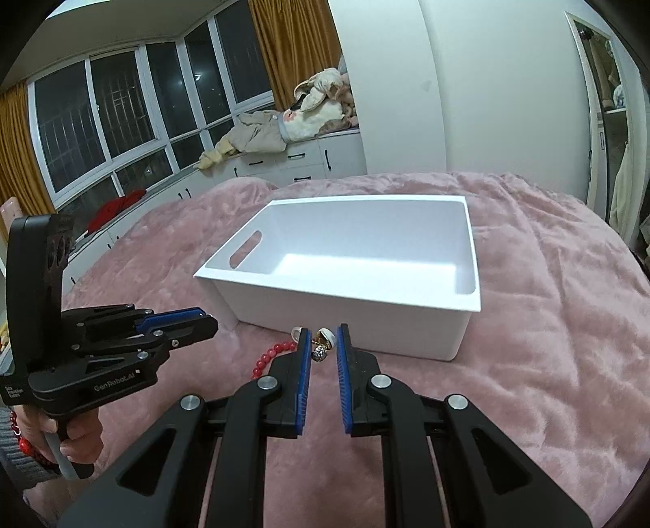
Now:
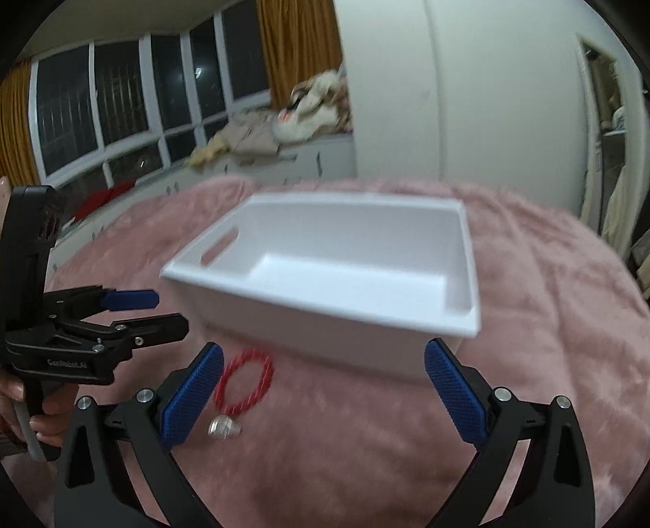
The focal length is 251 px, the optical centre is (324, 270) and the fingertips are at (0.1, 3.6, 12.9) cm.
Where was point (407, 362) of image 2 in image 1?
[423, 341]
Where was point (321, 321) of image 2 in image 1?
[346, 309]
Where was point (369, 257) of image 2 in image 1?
[384, 250]
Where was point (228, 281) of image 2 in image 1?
[258, 279]
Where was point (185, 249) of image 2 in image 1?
[213, 254]
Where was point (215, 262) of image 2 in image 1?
[242, 263]
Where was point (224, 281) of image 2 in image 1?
[254, 279]
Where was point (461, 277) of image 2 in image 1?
[467, 263]
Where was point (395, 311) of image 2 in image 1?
[408, 296]
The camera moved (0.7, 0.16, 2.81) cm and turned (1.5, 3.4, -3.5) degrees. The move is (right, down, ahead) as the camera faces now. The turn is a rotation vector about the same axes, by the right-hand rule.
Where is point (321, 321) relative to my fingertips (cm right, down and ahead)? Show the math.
In image 1: (346, 309)
Lens distortion: small
With the camera's turn undone = (346, 309) rotated by (-1.5, -3.4, 3.5) degrees = (329, 316)
Shift in x = 329 - 321 = 8 px, too small to triangulate
Estimated depth ≈ 18.1 cm
Right of the camera = (x - centre x) · depth / focal length = (321 - 324) · 18.1 / 251 = -0.2 cm
Down from the camera = (y - centre y) · depth / focal length = (321 - 270) · 18.1 / 251 = 3.7 cm
Offset = (right, down, depth) - fingertips = (-0.2, 3.7, 18.1) - (0.1, 3.6, 12.9) = (-0.3, 0.1, 5.2) cm
Between the fingers? no
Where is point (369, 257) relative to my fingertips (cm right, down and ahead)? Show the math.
In image 1: (384, 250)
Lens distortion: small
With the camera's turn undone = (384, 250) rotated by (-1.5, -3.4, 3.5) degrees = (369, 260)
Shift in y = 260 - 257 = 3 px, too small to triangulate
Estimated depth ≈ 32.5 cm
Right of the camera = (x - centre x) · depth / focal length = (369 - 324) · 32.5 / 251 = 5.8 cm
Down from the camera = (y - centre y) · depth / focal length = (257 - 270) · 32.5 / 251 = -1.7 cm
Offset = (right, down, depth) - fingertips = (5.8, -1.7, 32.5) - (0.1, 3.6, 12.9) = (5.7, -5.3, 19.6) cm
Between the fingers? no
